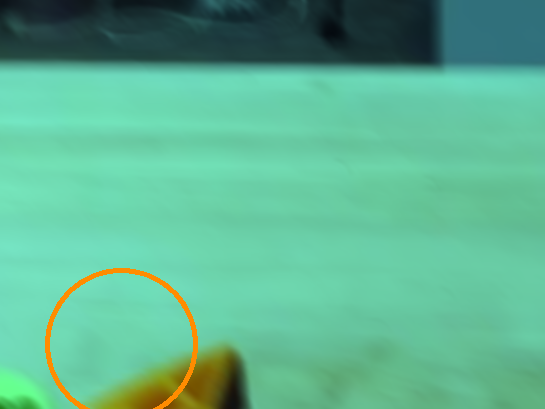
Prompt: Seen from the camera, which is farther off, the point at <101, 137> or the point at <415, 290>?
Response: The point at <101, 137>

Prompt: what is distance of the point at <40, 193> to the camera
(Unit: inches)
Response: 22.9 inches

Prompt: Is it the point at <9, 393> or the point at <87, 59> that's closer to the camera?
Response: The point at <9, 393>

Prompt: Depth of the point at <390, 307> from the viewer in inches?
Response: 18.0 inches

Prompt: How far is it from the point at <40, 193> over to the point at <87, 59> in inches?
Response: 98.5 inches

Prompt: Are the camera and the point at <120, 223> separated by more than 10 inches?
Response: Yes

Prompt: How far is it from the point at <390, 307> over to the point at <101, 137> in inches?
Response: 9.6 inches

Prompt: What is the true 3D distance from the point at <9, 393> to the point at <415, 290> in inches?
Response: 6.9 inches

